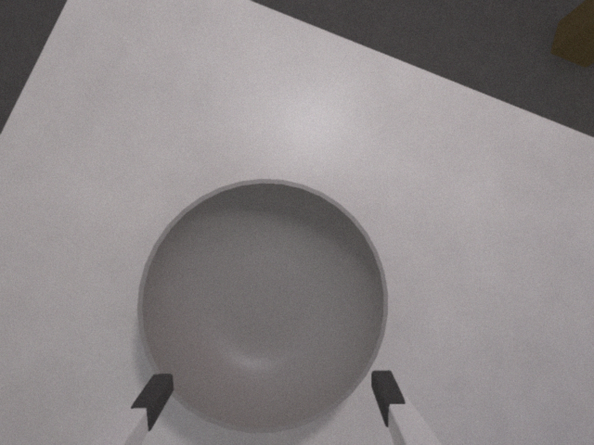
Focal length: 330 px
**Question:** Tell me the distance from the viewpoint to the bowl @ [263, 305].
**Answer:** 9.7 inches

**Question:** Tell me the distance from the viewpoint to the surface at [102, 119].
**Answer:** 10.0 inches

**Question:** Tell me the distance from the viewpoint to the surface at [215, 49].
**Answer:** 10.6 inches

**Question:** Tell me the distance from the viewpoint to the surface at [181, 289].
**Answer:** 9.1 inches

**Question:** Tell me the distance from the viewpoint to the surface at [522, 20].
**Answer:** 50.8 inches

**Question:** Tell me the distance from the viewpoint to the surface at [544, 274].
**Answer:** 10.9 inches

